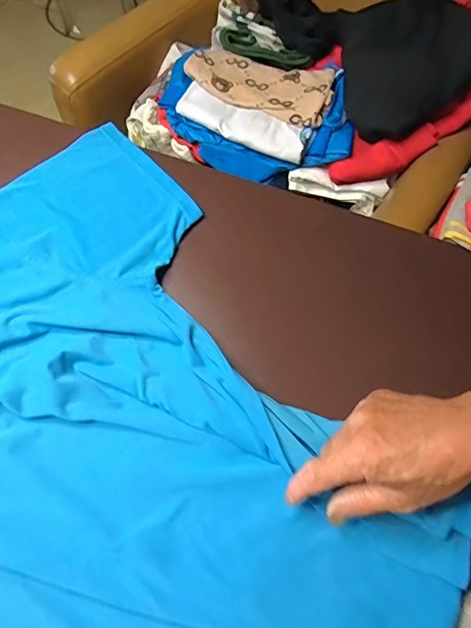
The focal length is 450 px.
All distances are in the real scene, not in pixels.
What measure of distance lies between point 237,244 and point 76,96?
0.477 m

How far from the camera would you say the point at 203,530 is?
0.393m

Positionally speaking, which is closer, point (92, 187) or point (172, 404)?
point (172, 404)

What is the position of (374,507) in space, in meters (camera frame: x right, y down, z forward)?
(0.108, 0.149, 0.345)

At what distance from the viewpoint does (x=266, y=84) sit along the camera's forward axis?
0.796 metres

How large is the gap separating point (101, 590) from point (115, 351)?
0.205 m

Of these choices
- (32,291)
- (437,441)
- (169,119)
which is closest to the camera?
(437,441)

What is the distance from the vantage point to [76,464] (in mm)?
406

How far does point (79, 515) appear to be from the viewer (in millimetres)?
390

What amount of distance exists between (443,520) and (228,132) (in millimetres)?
656

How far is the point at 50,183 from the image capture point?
0.523 m

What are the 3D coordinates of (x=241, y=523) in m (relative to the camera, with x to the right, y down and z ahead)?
(0.006, 0.186, 0.398)

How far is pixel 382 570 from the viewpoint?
38.7 cm

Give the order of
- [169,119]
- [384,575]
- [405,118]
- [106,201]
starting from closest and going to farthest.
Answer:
[384,575] → [106,201] → [405,118] → [169,119]

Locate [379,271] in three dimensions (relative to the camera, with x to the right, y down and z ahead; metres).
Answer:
(0.170, -0.050, 0.528)

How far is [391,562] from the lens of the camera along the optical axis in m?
0.389

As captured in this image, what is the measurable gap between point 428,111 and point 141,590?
75.5 centimetres

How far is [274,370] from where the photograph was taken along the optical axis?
0.606 metres

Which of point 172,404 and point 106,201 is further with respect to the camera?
point 106,201

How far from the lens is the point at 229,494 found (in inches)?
15.95

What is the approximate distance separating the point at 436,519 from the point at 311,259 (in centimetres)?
30.7

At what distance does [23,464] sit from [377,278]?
0.421 meters

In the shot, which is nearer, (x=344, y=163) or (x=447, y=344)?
(x=447, y=344)
